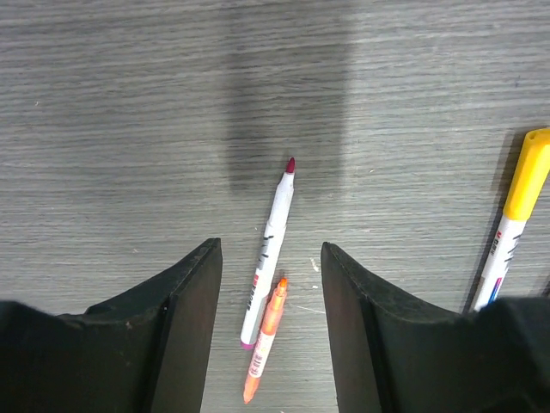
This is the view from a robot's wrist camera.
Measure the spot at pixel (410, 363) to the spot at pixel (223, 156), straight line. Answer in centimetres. It comes to 12.1 cm.
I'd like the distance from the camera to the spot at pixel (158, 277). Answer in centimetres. Somewhere near 9.7 cm.
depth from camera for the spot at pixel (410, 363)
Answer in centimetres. It's 5.5 cm away.
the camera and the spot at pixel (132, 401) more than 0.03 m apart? yes
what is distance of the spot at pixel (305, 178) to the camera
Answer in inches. Roughly 6.3 in from the viewpoint.
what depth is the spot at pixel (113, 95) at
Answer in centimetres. Maybe 14.2 cm.
